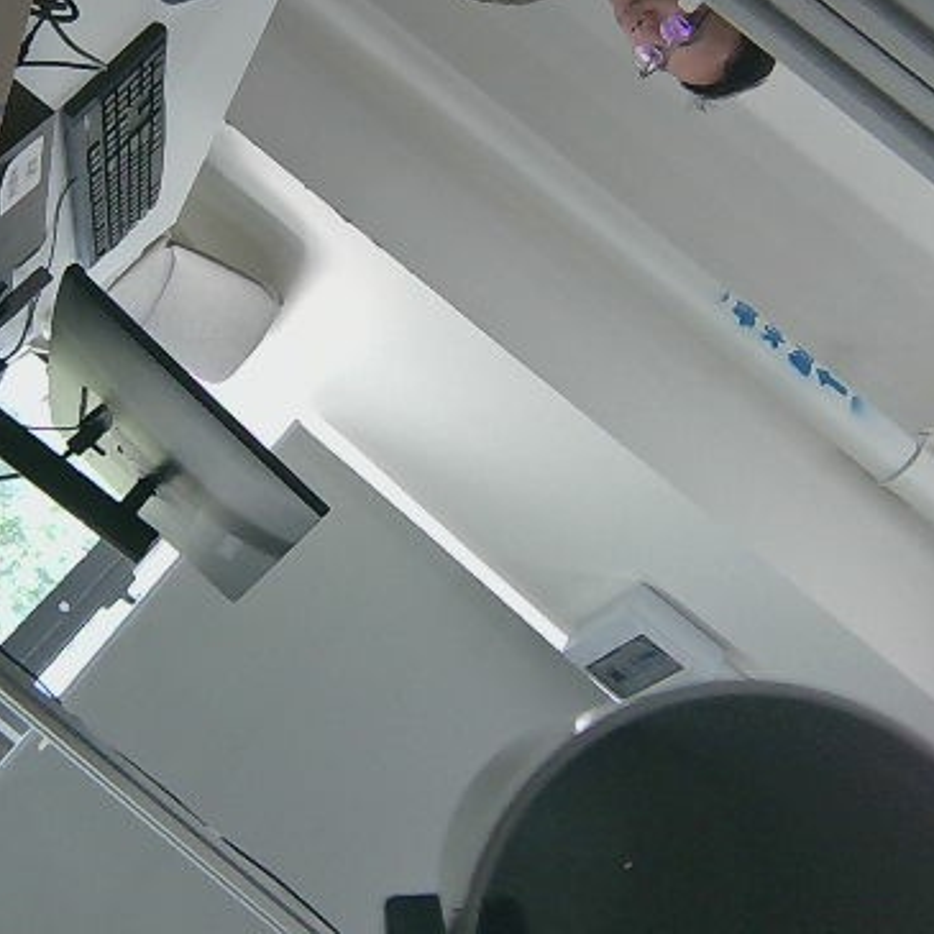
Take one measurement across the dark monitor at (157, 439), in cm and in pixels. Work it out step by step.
Real size ≈ 30.8 cm
Edge pixels: (52, 337), (278, 556)
Size in pixels = √((278 − 52)² + (556 − 337)²) = 315 px
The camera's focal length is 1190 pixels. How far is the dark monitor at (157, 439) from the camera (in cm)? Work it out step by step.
Depth = focal length × real size ÷ size in pixels = 1190 × 30.8 ÷ 315 = 116.4 cm
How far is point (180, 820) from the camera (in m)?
1.32
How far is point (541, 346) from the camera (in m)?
2.44
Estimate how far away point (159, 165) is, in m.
1.51
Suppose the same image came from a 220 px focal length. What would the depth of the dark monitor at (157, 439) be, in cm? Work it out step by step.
Depth = focal length × real size ÷ size in pixels = 220 × 30.8 ÷ 315 = 21.5 cm
